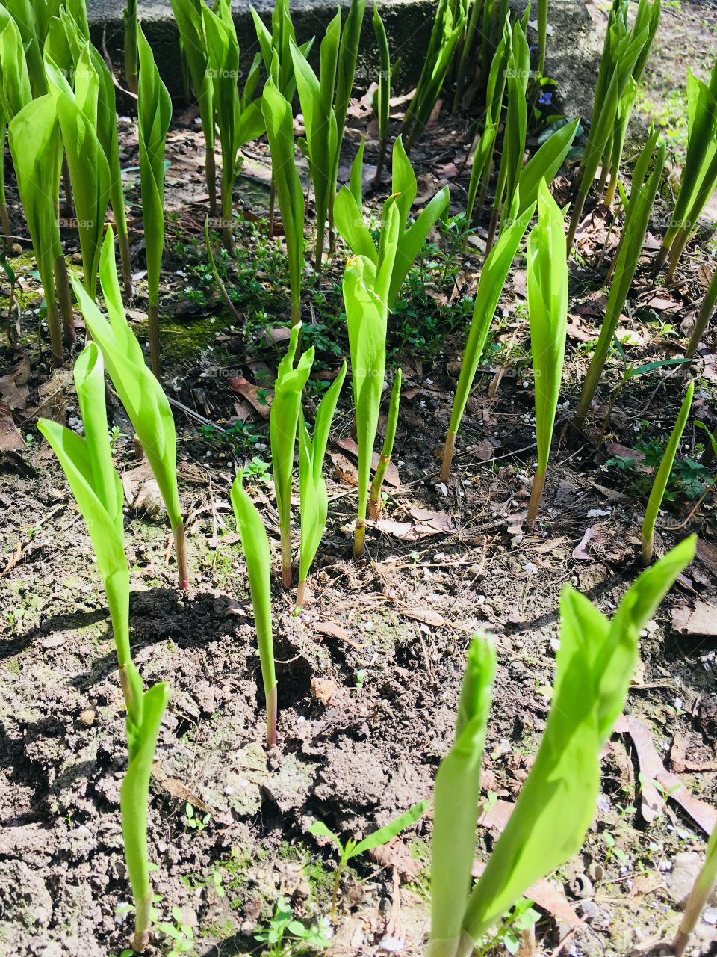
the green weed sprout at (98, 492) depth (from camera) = 48.3 cm.
